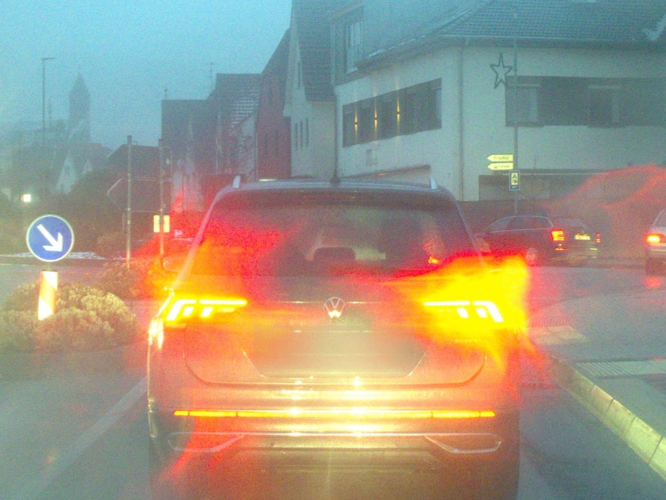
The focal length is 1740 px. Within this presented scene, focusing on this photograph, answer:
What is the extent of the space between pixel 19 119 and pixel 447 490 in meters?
8.75

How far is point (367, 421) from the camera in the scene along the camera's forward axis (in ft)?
25.1

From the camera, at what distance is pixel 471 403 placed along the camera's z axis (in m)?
7.74

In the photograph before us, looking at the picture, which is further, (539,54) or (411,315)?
(539,54)

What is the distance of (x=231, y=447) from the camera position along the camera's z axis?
25.2 ft

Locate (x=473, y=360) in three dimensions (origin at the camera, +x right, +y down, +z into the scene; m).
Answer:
(0.63, 0.49, 7.77)

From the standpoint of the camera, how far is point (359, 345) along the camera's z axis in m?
7.76

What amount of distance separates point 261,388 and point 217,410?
22 cm

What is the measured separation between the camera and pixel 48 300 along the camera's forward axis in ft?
52.1

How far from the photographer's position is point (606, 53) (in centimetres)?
6057

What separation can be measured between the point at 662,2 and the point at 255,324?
5789 centimetres

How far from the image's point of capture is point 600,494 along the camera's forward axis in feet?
30.9

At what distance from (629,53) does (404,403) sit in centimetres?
5476

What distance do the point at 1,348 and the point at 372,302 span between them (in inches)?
348

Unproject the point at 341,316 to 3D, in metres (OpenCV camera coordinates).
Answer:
(0.04, 0.29, 7.76)

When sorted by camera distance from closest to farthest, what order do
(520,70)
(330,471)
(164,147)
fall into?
(330,471)
(164,147)
(520,70)

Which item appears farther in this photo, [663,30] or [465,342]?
[663,30]

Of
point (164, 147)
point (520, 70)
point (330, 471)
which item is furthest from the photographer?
point (520, 70)

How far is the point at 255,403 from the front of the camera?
7.69 metres

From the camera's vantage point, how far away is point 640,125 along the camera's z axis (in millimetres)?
60822

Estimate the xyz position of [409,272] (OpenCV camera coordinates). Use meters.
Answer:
(0.34, 0.10, 7.76)

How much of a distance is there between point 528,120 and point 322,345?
174 feet

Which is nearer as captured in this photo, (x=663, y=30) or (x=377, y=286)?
(x=377, y=286)
